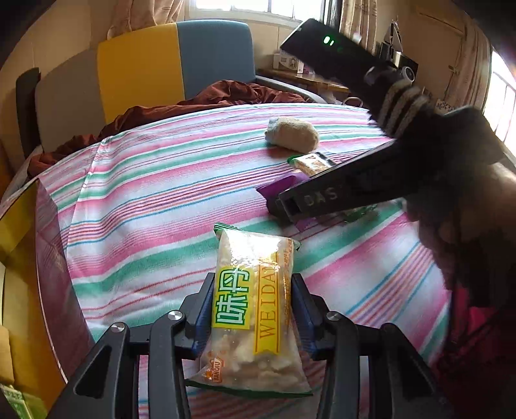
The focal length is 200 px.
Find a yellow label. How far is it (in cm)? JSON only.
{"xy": [267, 301], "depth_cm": 9.2}
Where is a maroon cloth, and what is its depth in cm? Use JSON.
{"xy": [224, 93], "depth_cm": 49.3}
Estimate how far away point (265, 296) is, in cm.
9.3
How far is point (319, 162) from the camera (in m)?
0.213
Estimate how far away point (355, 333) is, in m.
0.062
